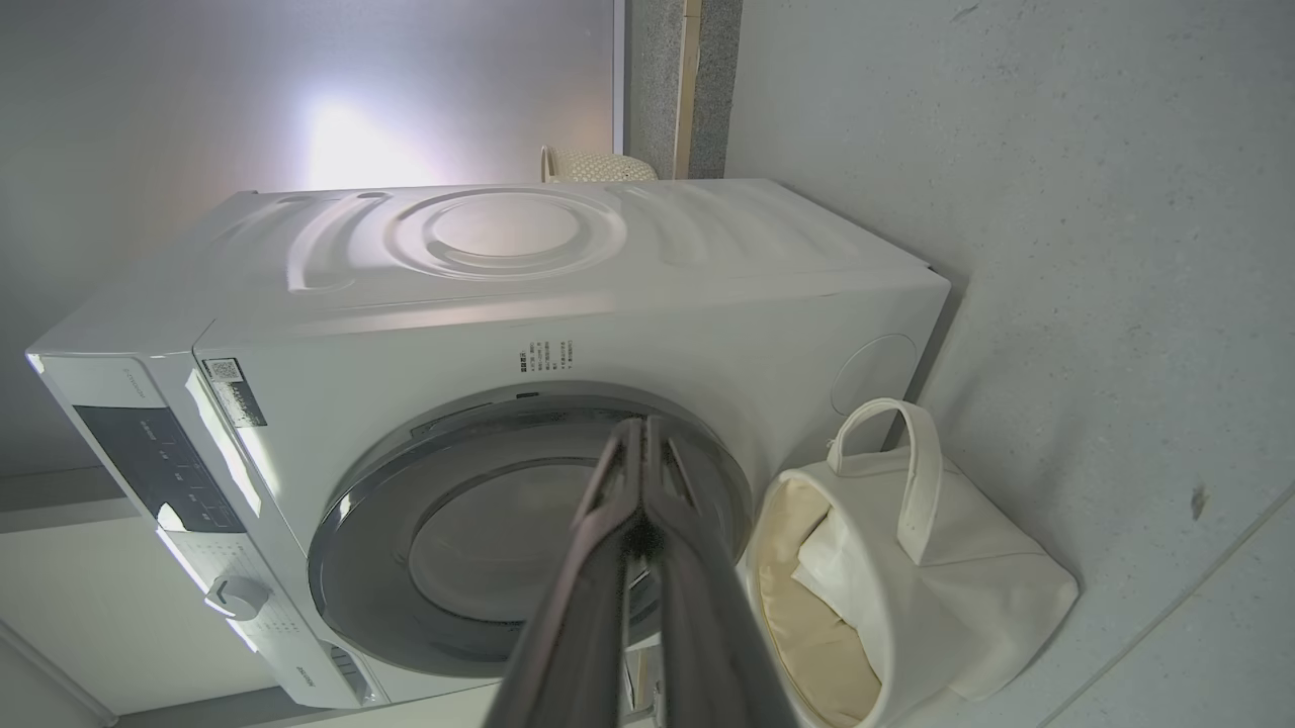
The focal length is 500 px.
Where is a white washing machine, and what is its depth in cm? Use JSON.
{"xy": [348, 380], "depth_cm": 36.5}
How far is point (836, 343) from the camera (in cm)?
47.4
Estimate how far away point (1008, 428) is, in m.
0.464
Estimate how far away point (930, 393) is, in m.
0.545
